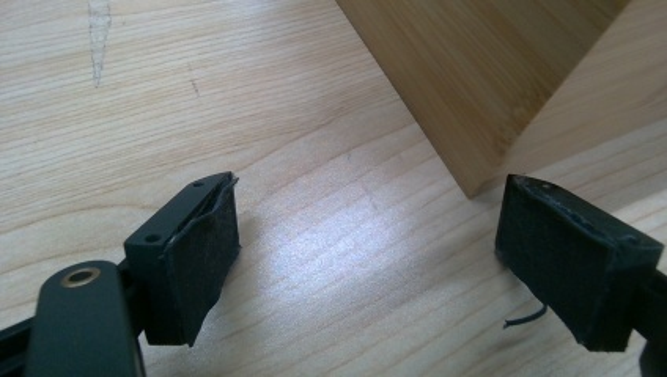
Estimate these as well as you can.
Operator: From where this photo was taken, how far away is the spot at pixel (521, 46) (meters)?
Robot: 0.068 meters
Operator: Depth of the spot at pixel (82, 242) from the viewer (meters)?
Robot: 0.103 meters
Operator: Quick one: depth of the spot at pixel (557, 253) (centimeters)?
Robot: 7.0 centimeters
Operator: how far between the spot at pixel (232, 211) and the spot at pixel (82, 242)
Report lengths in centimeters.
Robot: 5.4 centimeters
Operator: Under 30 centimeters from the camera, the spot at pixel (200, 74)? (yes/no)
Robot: yes
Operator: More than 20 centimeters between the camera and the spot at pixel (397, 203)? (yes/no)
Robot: no
